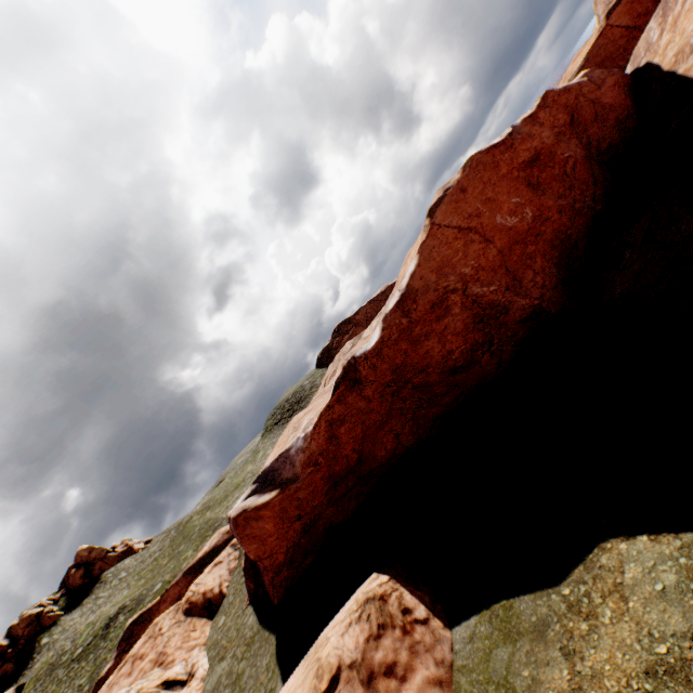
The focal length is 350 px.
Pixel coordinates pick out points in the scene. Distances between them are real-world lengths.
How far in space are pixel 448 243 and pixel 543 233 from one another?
5.50m

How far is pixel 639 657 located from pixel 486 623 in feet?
12.6

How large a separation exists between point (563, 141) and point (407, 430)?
18985 millimetres

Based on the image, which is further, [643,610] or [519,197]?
[519,197]

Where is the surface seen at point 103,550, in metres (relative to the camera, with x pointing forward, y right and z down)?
(61.38, -43.06, 36.15)

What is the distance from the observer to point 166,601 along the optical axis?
30375mm

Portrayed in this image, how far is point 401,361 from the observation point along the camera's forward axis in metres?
17.1

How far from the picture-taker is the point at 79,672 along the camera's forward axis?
36.5 metres

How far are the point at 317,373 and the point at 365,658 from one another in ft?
185

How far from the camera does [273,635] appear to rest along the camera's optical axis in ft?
58.6

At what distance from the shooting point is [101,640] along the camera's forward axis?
39406 millimetres

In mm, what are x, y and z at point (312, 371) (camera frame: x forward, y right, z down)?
(68938, -6786, 5063)

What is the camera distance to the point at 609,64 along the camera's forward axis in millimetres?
30484

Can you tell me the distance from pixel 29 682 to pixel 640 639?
219 ft

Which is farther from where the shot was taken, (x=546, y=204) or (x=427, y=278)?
(x=546, y=204)

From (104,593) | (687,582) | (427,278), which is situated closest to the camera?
(687,582)

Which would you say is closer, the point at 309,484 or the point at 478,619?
the point at 478,619

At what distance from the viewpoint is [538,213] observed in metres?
17.8

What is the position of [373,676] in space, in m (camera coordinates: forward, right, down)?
(9.97, 0.76, 9.49)

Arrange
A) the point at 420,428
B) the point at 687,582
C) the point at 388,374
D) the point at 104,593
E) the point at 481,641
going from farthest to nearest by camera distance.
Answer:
the point at 104,593
the point at 420,428
the point at 388,374
the point at 481,641
the point at 687,582

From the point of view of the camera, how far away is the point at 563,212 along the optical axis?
18500 millimetres

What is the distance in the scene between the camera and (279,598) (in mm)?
19859

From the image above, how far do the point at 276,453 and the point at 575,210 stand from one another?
21.5 meters
